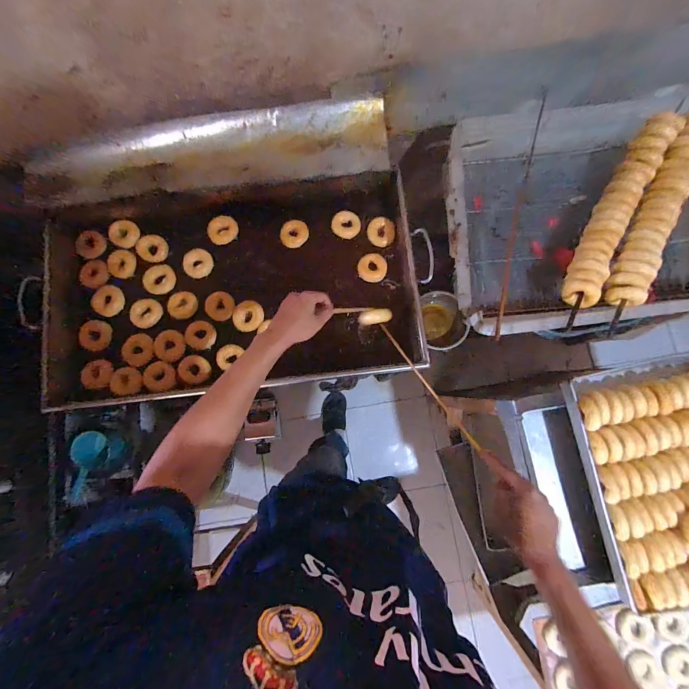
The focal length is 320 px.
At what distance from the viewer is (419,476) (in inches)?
57.90

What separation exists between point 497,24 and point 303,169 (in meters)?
0.481

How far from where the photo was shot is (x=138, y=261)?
2.631 ft

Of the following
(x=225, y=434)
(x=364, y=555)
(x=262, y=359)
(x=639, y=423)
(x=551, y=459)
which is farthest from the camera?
(x=551, y=459)

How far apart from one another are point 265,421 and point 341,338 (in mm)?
328

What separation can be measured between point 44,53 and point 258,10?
1.186 feet

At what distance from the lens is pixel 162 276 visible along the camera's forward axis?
0.796 meters

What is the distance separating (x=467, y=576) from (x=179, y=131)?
1.831 m

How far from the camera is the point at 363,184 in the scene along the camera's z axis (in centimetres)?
77.4

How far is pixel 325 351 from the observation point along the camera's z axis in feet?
2.579

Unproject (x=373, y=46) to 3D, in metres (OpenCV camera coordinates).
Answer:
(0.056, -0.575, 0.625)

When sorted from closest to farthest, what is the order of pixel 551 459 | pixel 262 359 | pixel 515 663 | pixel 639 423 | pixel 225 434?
pixel 225 434
pixel 262 359
pixel 639 423
pixel 551 459
pixel 515 663

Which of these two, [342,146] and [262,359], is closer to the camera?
[262,359]

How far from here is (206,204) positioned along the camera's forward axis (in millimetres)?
787

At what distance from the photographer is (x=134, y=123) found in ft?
2.206

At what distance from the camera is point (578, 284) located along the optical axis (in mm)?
721

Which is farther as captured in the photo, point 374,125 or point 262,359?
point 374,125

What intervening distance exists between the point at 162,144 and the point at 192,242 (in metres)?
0.210

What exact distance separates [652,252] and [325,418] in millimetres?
1244

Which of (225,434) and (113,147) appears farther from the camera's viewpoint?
(113,147)

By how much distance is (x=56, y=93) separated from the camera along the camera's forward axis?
23.09 inches

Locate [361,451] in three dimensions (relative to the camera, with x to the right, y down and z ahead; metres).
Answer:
(0.079, 0.499, 1.508)

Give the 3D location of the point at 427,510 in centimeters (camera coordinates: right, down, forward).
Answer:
(38.8, 77.7, 150.9)
